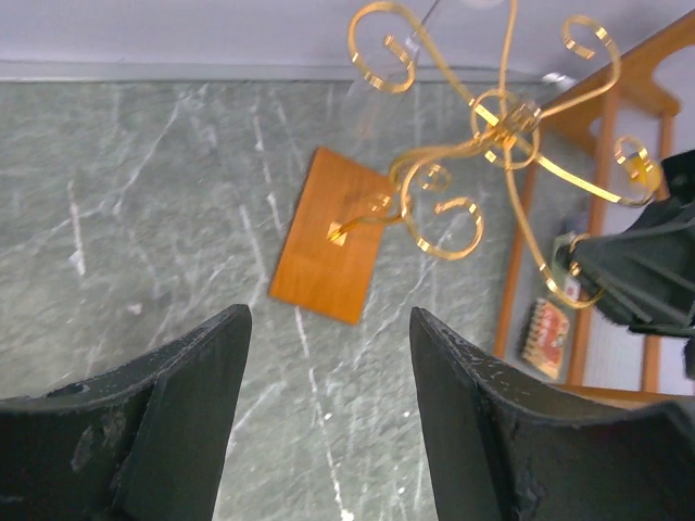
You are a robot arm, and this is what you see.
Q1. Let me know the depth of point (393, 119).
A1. about 649 mm

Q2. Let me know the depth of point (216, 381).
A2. about 105 mm

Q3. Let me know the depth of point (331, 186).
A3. about 566 mm

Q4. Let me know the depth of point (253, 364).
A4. about 506 mm

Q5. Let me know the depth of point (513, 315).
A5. about 663 mm

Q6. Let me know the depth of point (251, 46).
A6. about 544 mm

